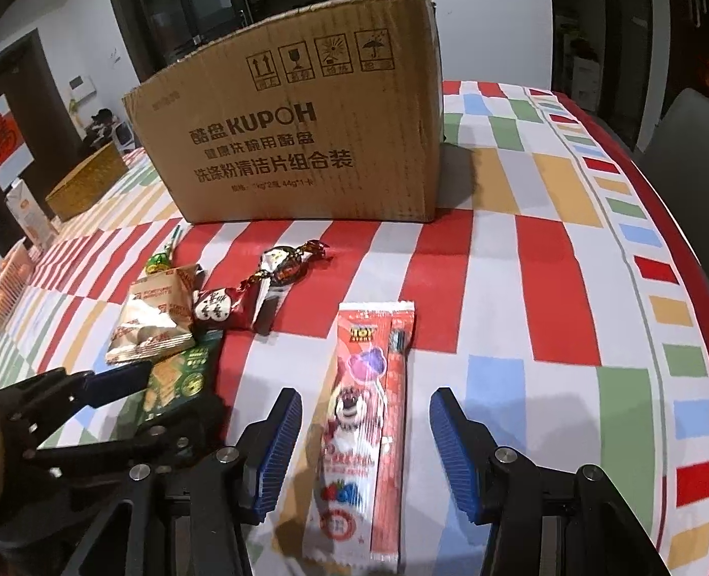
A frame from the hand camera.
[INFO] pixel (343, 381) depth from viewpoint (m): 0.14
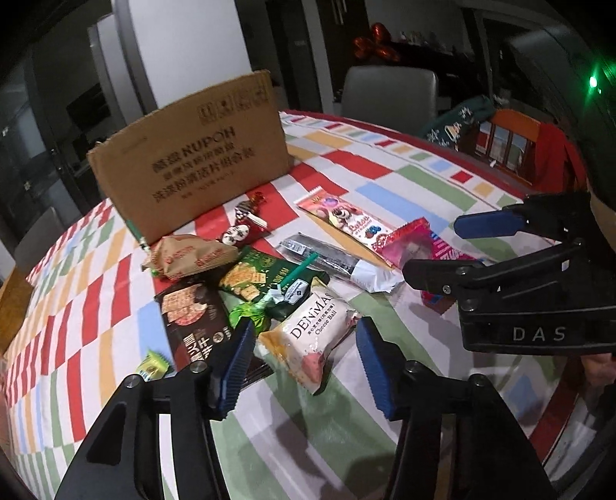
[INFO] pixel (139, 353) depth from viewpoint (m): 0.16
